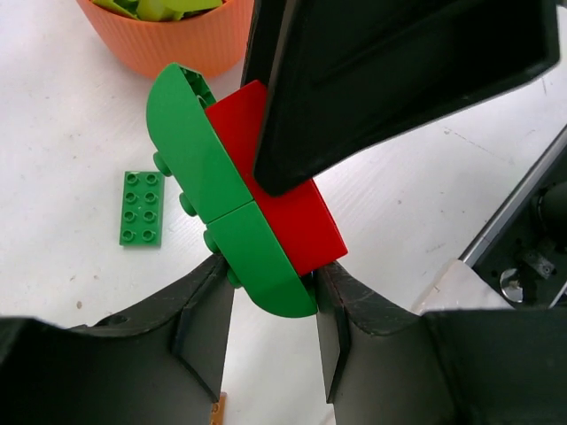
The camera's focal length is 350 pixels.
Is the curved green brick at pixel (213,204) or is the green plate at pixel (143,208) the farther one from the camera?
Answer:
That would be the green plate.
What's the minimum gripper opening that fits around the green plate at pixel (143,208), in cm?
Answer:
Just about 3 cm.
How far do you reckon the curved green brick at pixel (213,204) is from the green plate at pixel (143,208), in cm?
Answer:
20 cm or so.
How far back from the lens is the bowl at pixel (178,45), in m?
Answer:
About 0.25 m.
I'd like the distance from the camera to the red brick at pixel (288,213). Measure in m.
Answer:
It's about 0.12 m away.
